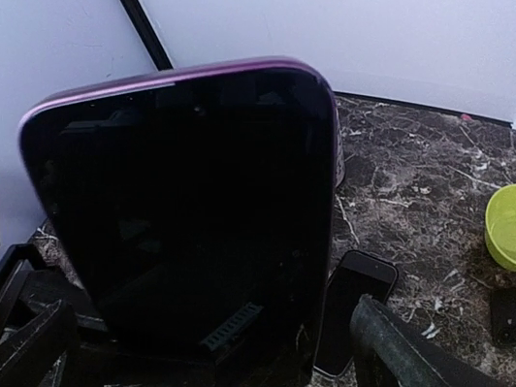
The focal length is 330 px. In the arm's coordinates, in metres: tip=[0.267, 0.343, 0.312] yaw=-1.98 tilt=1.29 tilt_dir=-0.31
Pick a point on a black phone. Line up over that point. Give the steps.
Black phone: pixel (196, 214)
Where the gripper would land: (216, 325)
Offset right in the picture: about 0.009 m, ignoring height (the point only appears left of the landing spot because of the viewpoint)
Offset up in the picture: about 0.013 m
Picture right, in the arm's axes = (cos(yaw), sin(yaw)) = (cos(-1.98), sin(-1.98)) = (-0.398, -0.917)
Picture up, in the arm's axes = (-sin(yaw), cos(yaw)) = (0.917, -0.398)
Move = offset right * picture right + offset up * picture up = 0.009 * (-0.398, -0.917) + 0.013 * (0.917, -0.398) = (0.008, -0.013) m
Target = tip + move = (0.267, 0.343) + (0.008, -0.013) = (0.275, 0.330) m
Length of the move = sqrt(0.008^2 + (-0.013)^2) = 0.015 m
Already lined up (within 0.02 m)? 0.015 < 0.02, so yes
